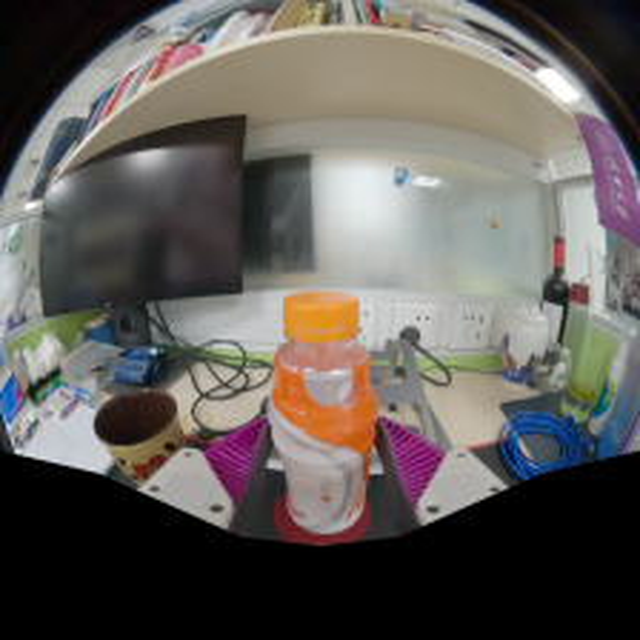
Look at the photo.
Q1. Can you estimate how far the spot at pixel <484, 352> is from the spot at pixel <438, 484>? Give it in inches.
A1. 17.3

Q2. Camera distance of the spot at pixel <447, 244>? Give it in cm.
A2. 39.1

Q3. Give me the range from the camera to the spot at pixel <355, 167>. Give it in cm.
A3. 37.3

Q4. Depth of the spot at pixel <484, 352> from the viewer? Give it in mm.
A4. 411

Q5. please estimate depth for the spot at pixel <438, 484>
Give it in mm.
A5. 69

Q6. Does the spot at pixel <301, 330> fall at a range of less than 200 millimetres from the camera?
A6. yes

